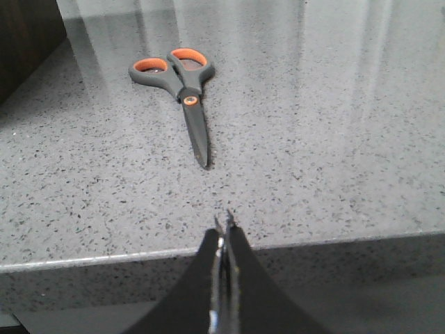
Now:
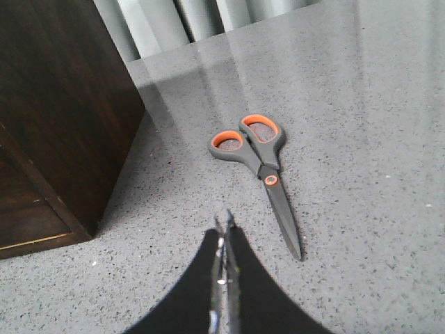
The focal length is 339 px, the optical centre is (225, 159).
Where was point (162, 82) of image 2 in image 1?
[92, 18]
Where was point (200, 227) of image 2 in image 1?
[102, 137]
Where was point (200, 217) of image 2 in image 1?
[104, 129]
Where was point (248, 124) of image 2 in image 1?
[177, 58]
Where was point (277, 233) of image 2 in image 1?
[187, 147]
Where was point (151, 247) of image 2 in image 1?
[37, 151]
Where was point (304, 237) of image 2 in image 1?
[214, 151]
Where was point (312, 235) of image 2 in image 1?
[223, 150]
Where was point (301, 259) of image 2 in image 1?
[207, 168]
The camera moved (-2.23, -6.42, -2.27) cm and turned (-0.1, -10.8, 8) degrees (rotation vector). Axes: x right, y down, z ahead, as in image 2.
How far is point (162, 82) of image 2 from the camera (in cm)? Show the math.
Match in image 1: (92, 18)
Lens distortion: small
With the camera's turn undone = (92, 18) rotated by (0.1, 10.8, -8) degrees = (144, 40)
Shift in y = 40 - 82 = -42 px
Pixels from centre = 40 - 159 = -119 px
Depth = (focal length · move down - pixels from centre · move ahead) / shift = (339 · (-6.42) - (-119) · (-2.27)) / (-42) = (-2176.38 - 270.13) / (-42) = -2446.51 / (-42) = 58.3 cm
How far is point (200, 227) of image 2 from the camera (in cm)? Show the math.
Match in image 1: (102, 137)
Lens distortion: small
With the camera's turn undone = (102, 137) rotated by (0.1, 10.8, -8) degrees = (168, 150)
Shift in y = 150 - 227 = -77 px
Pixels from centre = 150 - 159 = -9 px
Depth = (focal length · move down - pixels from centre · move ahead) / shift = (339 · (-6.42) - (-9) · (-2.27)) / (-77) = (-2176.38 - 20.43) / (-77) = -2196.81 / (-77) = 28.5 cm
